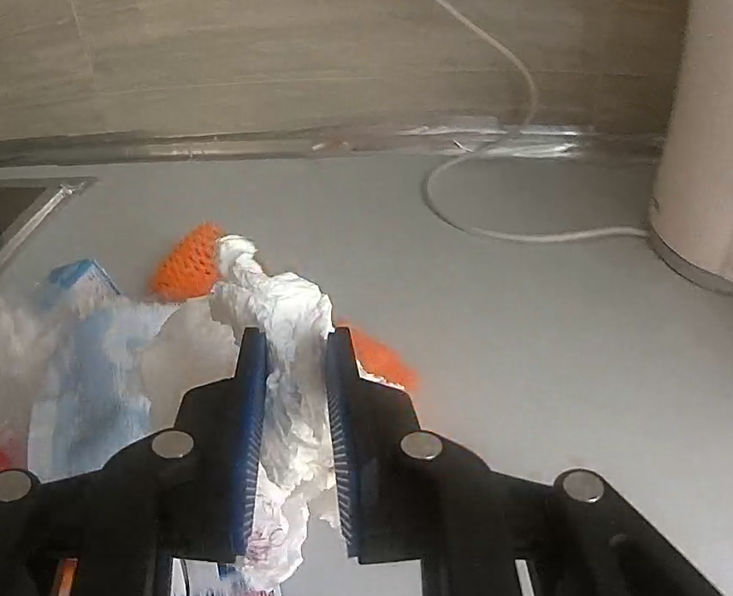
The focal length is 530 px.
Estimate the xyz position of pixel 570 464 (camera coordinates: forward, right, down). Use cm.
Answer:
(28.6, 12.1, 10.1)

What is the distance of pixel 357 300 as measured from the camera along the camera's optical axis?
40.4 centimetres

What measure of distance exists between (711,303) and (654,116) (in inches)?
9.77

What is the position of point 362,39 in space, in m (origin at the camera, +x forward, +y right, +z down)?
(0.493, 0.001, -0.261)

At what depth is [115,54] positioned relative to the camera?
0.528 meters

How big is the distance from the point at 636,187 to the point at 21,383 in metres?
0.558

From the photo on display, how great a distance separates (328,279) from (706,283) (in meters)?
0.316

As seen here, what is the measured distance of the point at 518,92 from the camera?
51.0 centimetres

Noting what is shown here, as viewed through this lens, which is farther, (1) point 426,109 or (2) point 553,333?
(1) point 426,109

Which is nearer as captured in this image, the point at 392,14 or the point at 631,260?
the point at 631,260

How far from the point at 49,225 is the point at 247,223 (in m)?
0.244

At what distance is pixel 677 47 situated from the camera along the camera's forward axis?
441 millimetres

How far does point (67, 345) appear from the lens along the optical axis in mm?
280

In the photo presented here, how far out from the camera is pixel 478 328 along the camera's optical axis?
37.3 cm

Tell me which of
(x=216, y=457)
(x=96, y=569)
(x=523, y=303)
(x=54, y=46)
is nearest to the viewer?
(x=96, y=569)

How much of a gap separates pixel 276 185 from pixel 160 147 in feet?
0.614

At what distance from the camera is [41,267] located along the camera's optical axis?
0.459 m

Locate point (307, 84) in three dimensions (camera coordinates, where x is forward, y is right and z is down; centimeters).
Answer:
(53.5, -6.1, -23.0)

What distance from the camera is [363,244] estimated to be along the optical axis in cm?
45.5

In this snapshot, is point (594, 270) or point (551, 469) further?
point (594, 270)

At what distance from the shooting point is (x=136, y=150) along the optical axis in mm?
607

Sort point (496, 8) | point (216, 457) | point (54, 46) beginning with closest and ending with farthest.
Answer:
1. point (216, 457)
2. point (496, 8)
3. point (54, 46)

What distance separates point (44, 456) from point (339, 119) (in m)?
0.451
